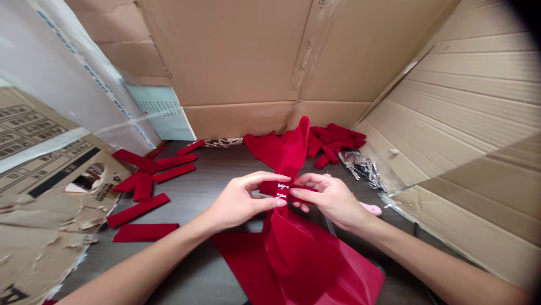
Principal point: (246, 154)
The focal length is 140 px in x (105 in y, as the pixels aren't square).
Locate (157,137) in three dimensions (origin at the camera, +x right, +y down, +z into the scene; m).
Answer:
(-0.339, -0.085, 0.517)

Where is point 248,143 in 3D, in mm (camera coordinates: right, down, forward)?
(4, -53, 493)

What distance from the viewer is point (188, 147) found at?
0.465m

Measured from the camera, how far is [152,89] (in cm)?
37.3

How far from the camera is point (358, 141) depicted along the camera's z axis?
452 millimetres

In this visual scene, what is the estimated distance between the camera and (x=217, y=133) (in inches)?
19.82

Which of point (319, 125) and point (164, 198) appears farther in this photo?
point (319, 125)

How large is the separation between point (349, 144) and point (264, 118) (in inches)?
12.04

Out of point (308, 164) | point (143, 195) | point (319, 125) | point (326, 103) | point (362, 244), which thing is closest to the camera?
point (362, 244)

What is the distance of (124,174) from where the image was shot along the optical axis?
337 mm

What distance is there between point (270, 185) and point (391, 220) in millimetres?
270

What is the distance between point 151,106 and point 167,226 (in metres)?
0.429

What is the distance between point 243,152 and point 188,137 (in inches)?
8.92

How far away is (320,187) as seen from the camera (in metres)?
0.232

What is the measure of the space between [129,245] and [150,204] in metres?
0.083

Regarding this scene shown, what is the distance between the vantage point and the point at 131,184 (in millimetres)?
302

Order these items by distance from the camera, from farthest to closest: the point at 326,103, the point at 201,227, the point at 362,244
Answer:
the point at 326,103 > the point at 362,244 > the point at 201,227

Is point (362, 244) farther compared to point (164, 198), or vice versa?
point (164, 198)

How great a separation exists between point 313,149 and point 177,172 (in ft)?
1.404

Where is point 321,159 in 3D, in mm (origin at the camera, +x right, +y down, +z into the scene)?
(226, 21, 410)

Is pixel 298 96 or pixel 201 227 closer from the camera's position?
pixel 201 227

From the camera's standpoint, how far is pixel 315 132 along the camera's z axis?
49.9 centimetres

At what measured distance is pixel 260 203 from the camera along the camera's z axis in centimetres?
18.7
